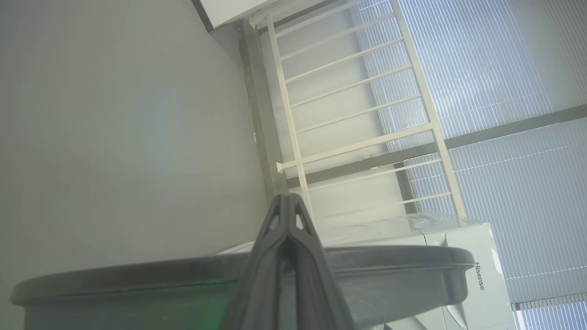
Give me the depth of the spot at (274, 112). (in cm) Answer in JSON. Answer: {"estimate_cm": 134.2}
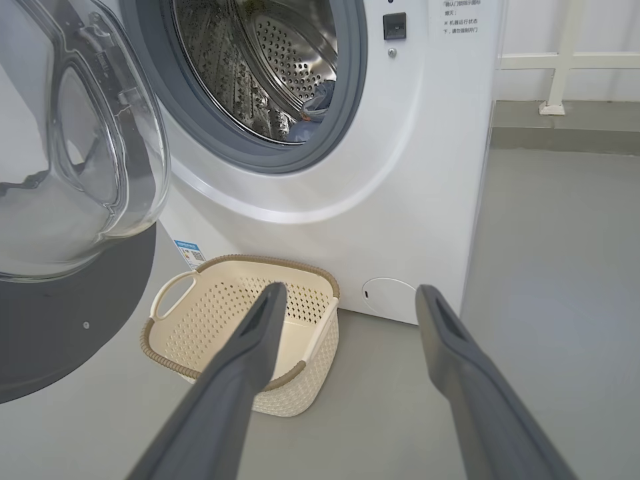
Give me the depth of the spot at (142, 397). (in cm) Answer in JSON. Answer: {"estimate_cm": 56.9}
